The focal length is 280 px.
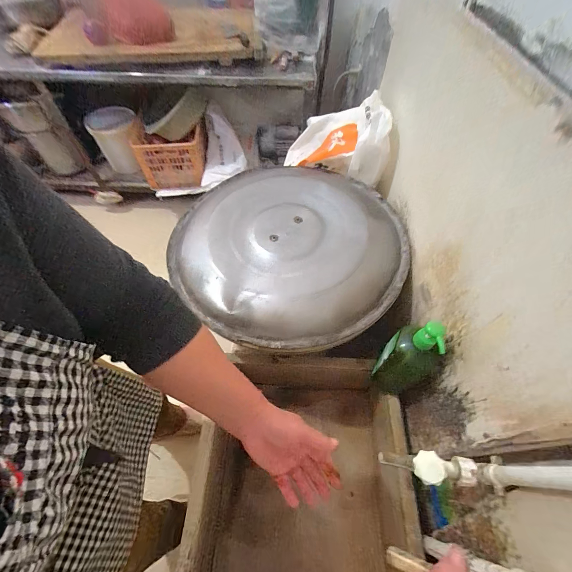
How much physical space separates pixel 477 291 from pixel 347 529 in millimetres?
684

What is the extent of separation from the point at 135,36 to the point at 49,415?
1774 mm

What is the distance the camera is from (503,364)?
39.7 cm

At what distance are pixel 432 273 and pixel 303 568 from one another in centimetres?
78.4

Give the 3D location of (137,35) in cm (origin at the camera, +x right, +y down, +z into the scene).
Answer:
(-71.4, -120.8, 136.4)

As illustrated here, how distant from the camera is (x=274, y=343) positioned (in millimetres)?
615

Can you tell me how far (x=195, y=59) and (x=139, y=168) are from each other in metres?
0.797

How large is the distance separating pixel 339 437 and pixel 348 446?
3.5 cm

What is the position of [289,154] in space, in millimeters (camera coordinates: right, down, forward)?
(15, -521, 1120)

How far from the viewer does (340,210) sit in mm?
801

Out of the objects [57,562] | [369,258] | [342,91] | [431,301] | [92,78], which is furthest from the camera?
[342,91]

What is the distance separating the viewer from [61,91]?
4.561ft

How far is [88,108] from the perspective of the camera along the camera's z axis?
149.1 centimetres

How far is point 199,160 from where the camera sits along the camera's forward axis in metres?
1.581

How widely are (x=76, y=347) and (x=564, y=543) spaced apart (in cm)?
53.7

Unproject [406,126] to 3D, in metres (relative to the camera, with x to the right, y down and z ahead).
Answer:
(0.337, -0.448, 0.793)

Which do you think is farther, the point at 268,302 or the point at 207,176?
the point at 207,176

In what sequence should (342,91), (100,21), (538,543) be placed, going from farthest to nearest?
(342,91) > (100,21) > (538,543)

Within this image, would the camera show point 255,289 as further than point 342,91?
No

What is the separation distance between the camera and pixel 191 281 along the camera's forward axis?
2.235 ft

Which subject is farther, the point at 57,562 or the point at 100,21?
the point at 100,21

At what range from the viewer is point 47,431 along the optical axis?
20.0 cm

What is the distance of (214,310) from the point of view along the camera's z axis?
2.134ft
